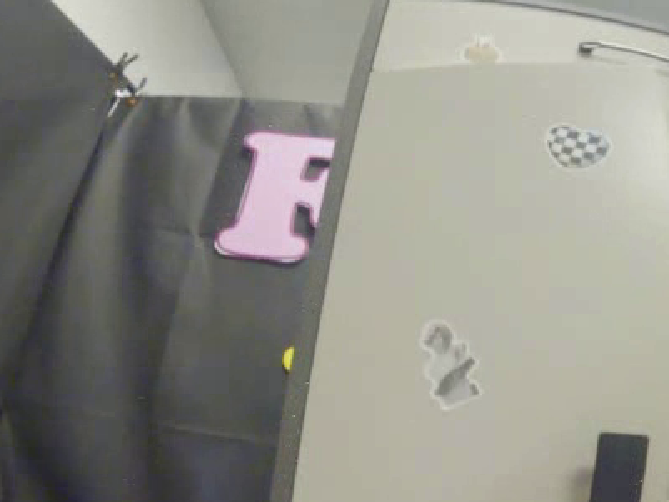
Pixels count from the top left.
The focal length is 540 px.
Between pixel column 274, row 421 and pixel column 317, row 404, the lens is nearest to pixel column 317, row 404.
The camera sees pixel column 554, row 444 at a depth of 0.326 metres.
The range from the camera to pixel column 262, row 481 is 0.835 metres.
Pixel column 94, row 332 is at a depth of 0.954 metres.
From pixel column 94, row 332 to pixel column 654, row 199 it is 0.951 metres.
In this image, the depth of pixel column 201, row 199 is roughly 1.131 metres.
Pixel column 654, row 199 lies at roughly 0.395 metres from the camera.
